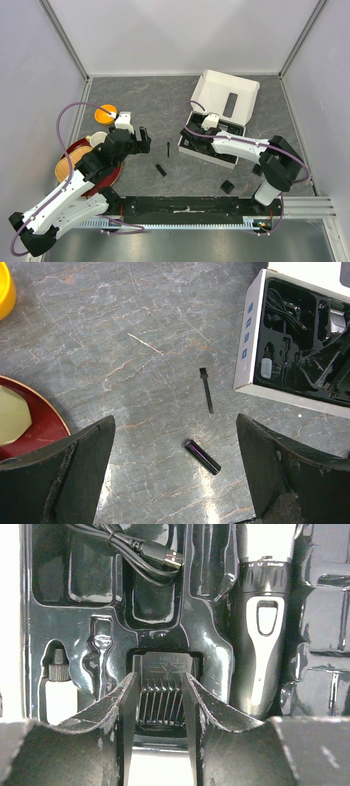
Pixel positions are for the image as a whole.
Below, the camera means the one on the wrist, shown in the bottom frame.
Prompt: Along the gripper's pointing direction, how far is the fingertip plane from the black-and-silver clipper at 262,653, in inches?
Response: About 0.5 inches along the axis.

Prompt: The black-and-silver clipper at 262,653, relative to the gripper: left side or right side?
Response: It's right for the black-and-silver clipper at 262,653.

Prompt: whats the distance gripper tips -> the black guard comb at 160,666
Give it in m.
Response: That's about 0.010 meters.

